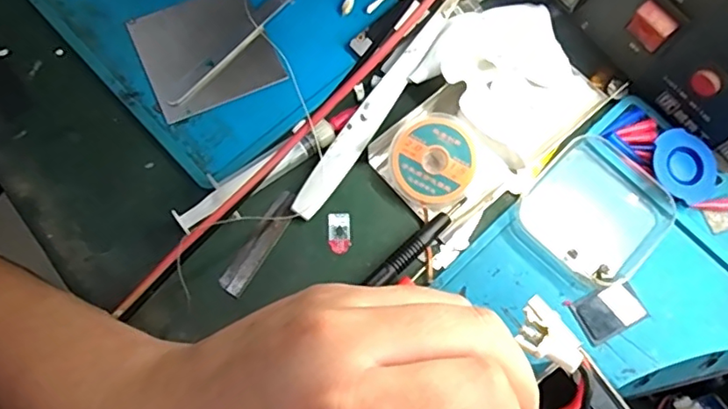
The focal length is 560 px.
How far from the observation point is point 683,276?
0.278 m

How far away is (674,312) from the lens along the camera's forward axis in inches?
10.65

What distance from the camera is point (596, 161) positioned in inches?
11.50

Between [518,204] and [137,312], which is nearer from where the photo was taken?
[137,312]

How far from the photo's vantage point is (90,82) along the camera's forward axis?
0.293m

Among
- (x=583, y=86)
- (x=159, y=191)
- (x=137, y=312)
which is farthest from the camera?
(x=583, y=86)

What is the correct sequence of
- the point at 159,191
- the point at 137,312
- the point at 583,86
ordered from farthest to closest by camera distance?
the point at 583,86 → the point at 159,191 → the point at 137,312

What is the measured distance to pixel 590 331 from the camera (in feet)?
0.869

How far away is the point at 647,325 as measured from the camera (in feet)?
0.880

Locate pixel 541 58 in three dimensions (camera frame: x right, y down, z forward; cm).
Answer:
(9.5, -7.8, 30.1)

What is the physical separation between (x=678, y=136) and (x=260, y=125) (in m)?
0.212

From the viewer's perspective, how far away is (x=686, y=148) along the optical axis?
11.15 inches

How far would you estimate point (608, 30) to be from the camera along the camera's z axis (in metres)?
0.292

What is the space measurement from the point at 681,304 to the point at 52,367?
0.897 feet

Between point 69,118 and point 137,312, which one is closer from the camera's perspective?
point 137,312

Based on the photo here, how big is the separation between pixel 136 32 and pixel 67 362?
18.2 centimetres

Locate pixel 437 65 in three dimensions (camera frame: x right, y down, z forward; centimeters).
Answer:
(3.7, -7.1, 28.8)

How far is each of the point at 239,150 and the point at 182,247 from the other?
6.2cm

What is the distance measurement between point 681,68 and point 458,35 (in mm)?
109

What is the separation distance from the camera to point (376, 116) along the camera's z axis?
0.289 metres

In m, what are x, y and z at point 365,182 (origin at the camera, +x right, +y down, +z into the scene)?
(0.001, -0.011, 0.286)

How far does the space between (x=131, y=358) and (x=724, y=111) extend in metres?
0.278

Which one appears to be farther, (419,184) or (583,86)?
(583,86)
